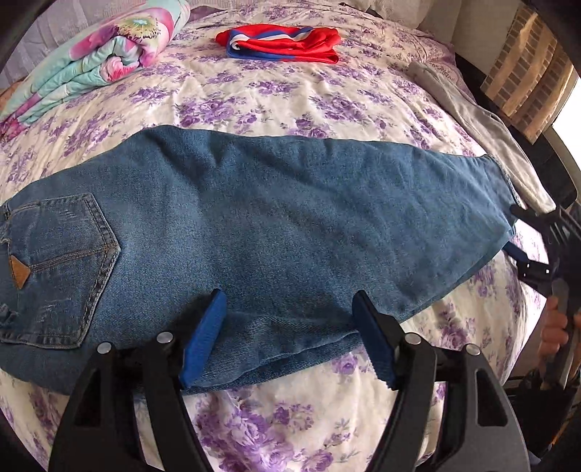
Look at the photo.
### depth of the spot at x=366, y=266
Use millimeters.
around 130 mm

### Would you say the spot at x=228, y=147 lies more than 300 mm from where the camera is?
no

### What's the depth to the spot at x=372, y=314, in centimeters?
around 9 cm

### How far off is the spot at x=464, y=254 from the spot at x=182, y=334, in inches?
around 8 in

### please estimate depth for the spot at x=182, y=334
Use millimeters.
around 73 mm

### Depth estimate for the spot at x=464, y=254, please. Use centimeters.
around 14 cm

